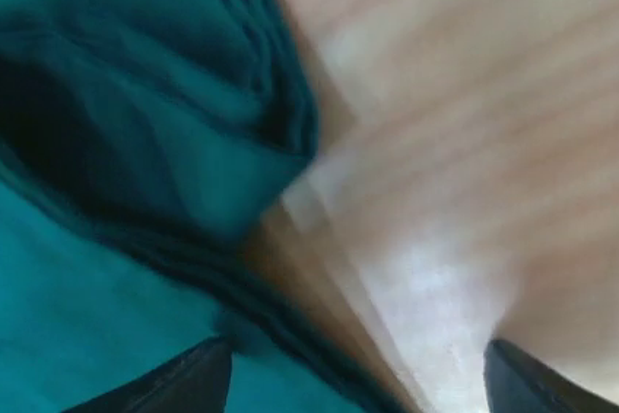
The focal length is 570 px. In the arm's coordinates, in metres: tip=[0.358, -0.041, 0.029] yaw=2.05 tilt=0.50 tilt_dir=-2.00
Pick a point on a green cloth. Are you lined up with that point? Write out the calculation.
Green cloth: pixel (120, 113)
Where the gripper would land: (379, 328)
Offset right in the image ~ -0.071 m
Offset up in the image ~ 0.057 m
Image right, in the arm's axes = (cos(yaw), sin(yaw)) = (cos(2.05), sin(2.05)) = (-0.461, 0.887)
Image up, in the arm's axes = (-sin(yaw), cos(yaw)) = (-0.887, -0.461)
Move = offset right * image right + offset up * image up = -0.071 * (-0.461, 0.887) + 0.057 * (-0.887, -0.461) = (-0.018, -0.089) m
New position = tip + move = (0.358, -0.041) + (-0.018, -0.089) = (0.340, -0.130) m
Length of the move = sqrt((-0.018)**2 + (-0.089)**2) = 0.091 m
Lined up (within 0.02 m)? 0.091 >= 0.02, so no
